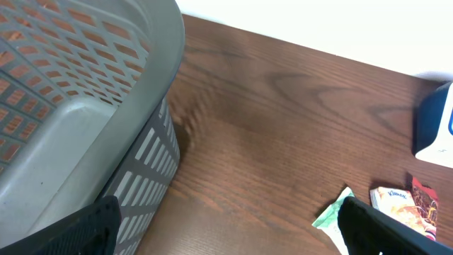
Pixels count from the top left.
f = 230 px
[request] 10 centimeters forward along the gripper axis — would that still leave it short of the packet seen at (326, 222)? (Y/N)
[reply] Y
[request] Looking at the gripper, is the packet seen at (326, 222) off to its left or its right?
[reply] right
